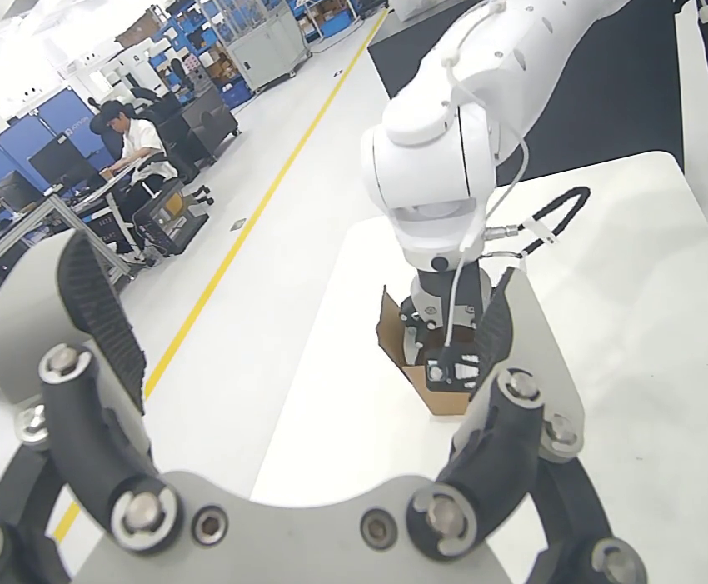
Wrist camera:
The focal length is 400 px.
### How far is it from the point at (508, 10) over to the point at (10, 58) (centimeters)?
846.4

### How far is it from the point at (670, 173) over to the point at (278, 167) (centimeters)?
309.7

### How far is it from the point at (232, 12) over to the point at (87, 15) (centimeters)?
291.4

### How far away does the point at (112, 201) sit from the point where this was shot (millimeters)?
2875

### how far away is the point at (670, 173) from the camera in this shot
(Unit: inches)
25.0

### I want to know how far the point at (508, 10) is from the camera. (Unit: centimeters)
31.8

